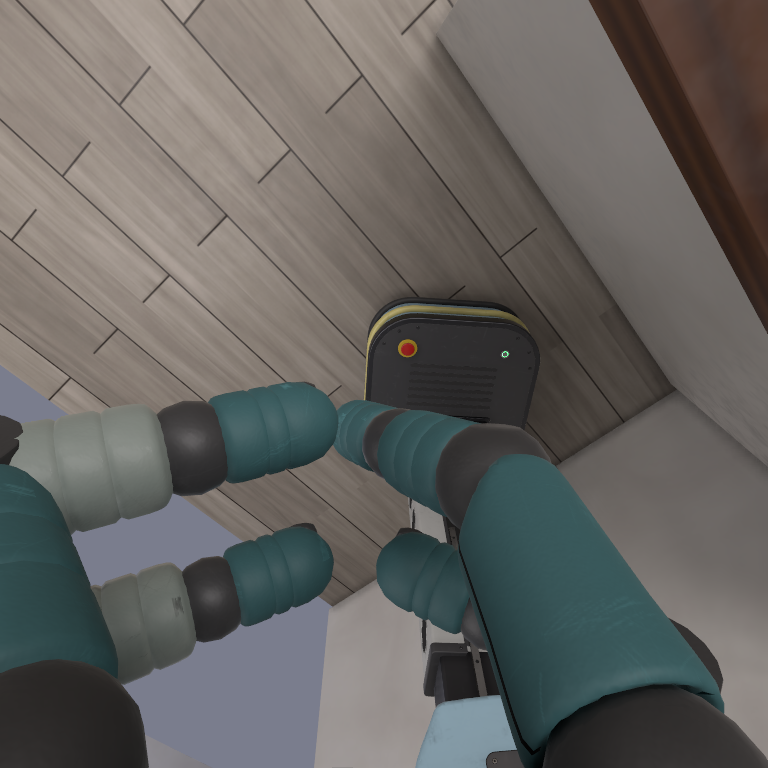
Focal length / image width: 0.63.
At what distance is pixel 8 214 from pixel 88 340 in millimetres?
371

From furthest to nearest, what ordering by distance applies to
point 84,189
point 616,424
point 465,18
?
1. point 616,424
2. point 84,189
3. point 465,18

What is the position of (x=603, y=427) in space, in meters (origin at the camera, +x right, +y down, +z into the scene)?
(0.723, 0.143, 1.620)

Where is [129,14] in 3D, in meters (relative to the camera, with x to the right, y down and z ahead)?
(-0.567, -0.823, 1.095)

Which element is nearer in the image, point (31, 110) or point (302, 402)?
point (302, 402)

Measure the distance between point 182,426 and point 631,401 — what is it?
171.2 cm

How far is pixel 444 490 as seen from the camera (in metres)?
0.078

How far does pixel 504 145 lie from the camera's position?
1230 mm

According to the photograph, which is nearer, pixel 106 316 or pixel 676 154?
pixel 676 154

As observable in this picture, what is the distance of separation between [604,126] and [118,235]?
3.936 feet

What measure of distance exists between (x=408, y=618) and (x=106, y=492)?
5.826 ft

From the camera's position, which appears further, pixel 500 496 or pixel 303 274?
pixel 303 274

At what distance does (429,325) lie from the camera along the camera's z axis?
3.888 ft

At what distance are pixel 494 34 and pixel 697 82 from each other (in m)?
0.534

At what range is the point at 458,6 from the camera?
84.8 centimetres

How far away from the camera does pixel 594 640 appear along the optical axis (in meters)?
0.046

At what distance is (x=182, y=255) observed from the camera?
1340 millimetres

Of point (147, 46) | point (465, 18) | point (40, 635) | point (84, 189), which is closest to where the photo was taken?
point (40, 635)

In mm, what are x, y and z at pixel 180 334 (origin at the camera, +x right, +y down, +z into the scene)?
(-598, -145, 1445)

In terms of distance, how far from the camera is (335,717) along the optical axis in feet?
5.185

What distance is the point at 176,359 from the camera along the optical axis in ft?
4.859

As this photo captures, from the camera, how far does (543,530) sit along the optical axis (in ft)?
0.192

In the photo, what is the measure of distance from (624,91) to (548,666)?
661 millimetres
